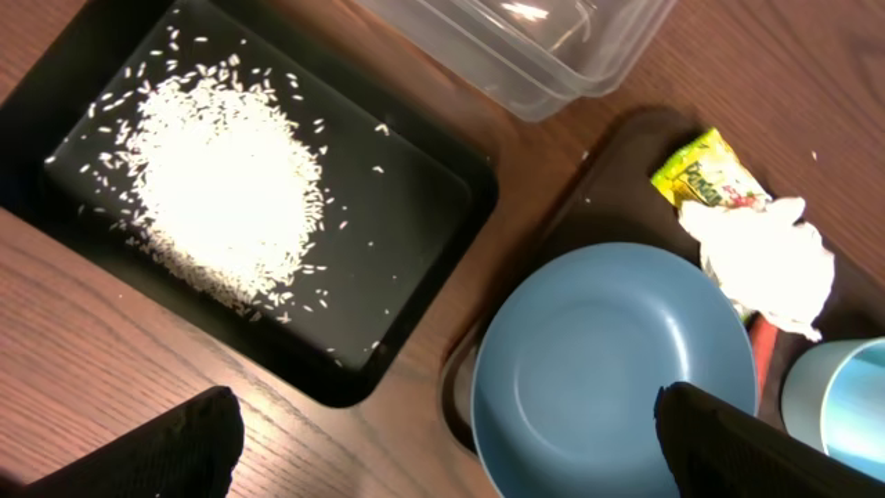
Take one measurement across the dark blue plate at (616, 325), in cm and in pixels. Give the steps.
Physical span ≈ 19.2 cm
Edge pixels: (475, 371), (753, 368)
Span in the image = √((753 - 475)² + (371 - 368)²) = 278 px
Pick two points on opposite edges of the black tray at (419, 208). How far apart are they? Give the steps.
Physical span ≈ 28.5 cm
Edge pixels: (48, 51), (435, 293)
Span in the image = √((435 - 48)² + (293 - 51)²) = 456 px
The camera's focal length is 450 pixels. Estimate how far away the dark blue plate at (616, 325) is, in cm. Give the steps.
Depth = focal length × physical span / span in the image = 450 × 19.2 / 278 = 31.1 cm
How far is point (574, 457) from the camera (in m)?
0.334
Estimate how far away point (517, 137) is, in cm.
33.9
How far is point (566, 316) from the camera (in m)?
0.335
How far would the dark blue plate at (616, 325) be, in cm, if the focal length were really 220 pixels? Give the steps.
Depth = focal length × physical span / span in the image = 220 × 19.2 / 278 = 15.2 cm
